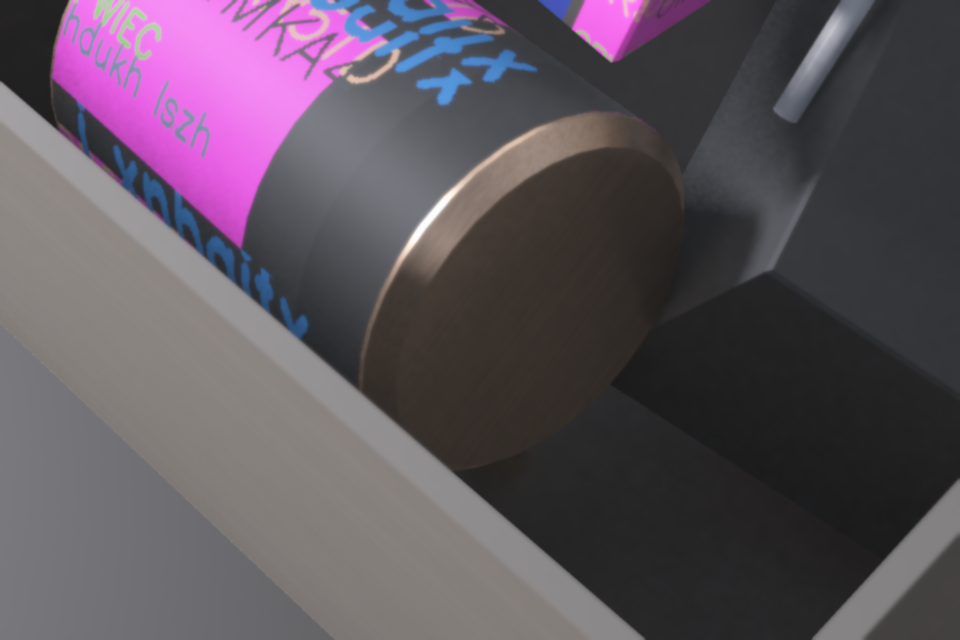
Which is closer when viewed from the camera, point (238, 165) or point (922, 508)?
point (238, 165)

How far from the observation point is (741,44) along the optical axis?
0.556m

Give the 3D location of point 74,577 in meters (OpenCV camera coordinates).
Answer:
(-0.100, 0.063, 0.514)

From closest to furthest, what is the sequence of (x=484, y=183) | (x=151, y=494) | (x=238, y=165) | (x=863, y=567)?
(x=484, y=183) < (x=238, y=165) < (x=863, y=567) < (x=151, y=494)

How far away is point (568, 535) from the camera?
49.8 cm

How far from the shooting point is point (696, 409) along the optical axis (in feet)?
1.365

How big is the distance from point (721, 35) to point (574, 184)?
0.219 m

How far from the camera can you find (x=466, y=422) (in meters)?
0.369

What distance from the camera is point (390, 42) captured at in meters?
0.362

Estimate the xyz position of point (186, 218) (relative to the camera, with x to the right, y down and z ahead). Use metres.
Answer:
(-0.053, -0.018, 0.380)

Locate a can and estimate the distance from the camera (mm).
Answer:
(391, 195), 343 mm

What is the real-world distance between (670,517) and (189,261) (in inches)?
9.01

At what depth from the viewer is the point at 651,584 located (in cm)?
48.9

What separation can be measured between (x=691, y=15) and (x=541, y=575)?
32.4cm

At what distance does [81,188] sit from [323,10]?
0.084 metres

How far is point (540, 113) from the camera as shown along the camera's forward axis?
34.8 centimetres

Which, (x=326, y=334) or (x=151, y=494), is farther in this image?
(x=151, y=494)

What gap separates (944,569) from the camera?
0.869ft
